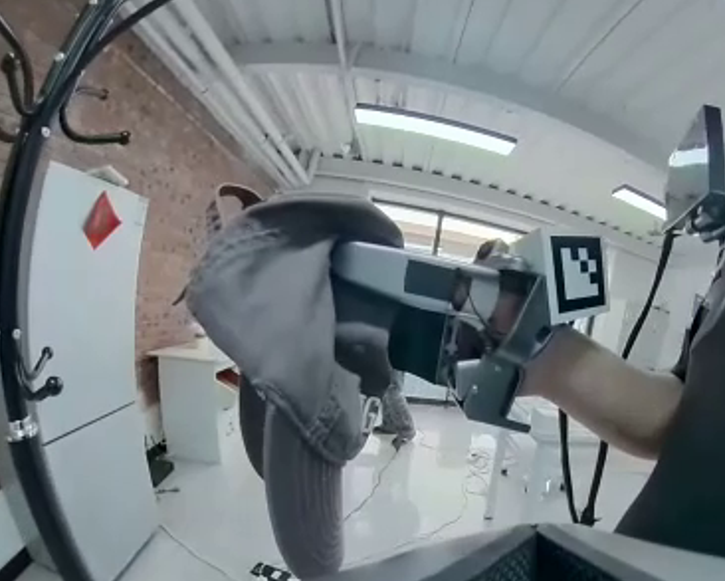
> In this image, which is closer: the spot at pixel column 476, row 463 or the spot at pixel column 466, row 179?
the spot at pixel column 476, row 463
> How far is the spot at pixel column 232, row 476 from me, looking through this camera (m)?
approximately 1.8 metres
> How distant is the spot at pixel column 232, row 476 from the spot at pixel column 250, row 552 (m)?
approximately 0.7 metres
